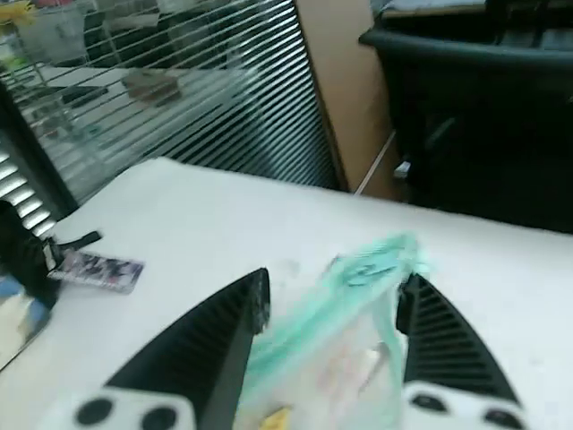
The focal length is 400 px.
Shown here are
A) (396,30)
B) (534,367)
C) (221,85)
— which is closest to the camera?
(534,367)

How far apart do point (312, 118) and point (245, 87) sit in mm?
289

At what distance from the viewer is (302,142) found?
1.187 m

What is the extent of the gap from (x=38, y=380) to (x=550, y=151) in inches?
25.72

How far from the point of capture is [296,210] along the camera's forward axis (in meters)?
0.559

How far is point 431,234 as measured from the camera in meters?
0.481

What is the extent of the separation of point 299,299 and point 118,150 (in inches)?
19.49

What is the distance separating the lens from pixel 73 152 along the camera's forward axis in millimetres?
677

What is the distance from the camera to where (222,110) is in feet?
3.053

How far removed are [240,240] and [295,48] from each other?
72.1cm

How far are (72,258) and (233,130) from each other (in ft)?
1.791

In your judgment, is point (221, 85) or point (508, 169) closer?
point (508, 169)

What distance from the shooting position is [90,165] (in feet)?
2.312

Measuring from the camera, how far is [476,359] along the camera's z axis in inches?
3.49

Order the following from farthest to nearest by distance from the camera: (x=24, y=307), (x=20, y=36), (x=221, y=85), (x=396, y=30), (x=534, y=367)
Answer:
(x=396, y=30)
(x=221, y=85)
(x=20, y=36)
(x=24, y=307)
(x=534, y=367)

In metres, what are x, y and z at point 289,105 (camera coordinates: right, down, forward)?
(-0.016, -0.301, 1.108)

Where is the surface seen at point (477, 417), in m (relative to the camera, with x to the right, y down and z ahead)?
(0.033, 0.036, 0.072)

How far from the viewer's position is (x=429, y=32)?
4.532ft

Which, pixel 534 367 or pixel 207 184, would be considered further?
pixel 207 184

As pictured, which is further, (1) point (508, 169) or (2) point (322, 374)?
(1) point (508, 169)

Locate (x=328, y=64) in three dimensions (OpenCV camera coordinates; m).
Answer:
(0.086, -0.398, 1.071)

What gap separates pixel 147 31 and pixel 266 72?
1.108 ft

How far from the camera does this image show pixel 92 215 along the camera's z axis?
646mm
